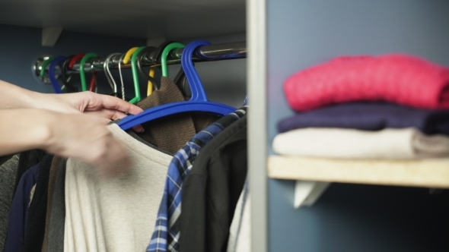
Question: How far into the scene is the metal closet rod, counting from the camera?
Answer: around 1.87 meters

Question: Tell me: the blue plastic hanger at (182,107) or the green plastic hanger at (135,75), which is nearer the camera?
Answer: the blue plastic hanger

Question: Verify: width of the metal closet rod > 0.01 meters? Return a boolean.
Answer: true

